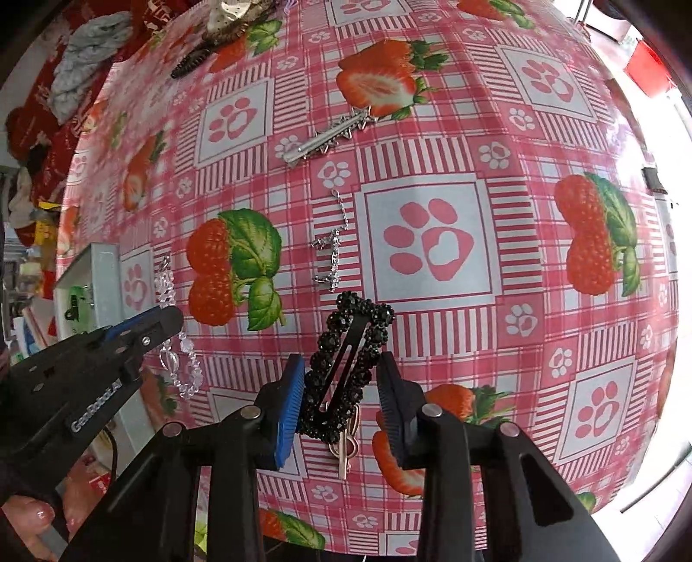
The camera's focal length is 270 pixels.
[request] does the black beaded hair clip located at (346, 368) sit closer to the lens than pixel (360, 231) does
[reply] yes
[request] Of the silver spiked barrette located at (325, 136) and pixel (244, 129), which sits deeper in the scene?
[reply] pixel (244, 129)
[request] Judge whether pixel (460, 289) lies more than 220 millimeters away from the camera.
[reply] no
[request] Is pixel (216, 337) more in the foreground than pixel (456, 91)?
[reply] no
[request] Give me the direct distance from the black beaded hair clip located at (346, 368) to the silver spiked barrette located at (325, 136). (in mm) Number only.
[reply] 132
